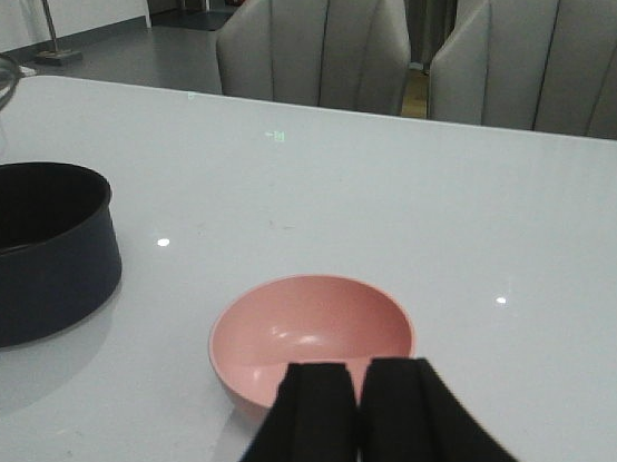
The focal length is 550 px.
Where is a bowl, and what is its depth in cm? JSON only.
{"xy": [310, 317], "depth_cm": 40.9}
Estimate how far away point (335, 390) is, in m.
0.101
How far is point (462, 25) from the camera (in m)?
1.167
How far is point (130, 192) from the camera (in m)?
0.649
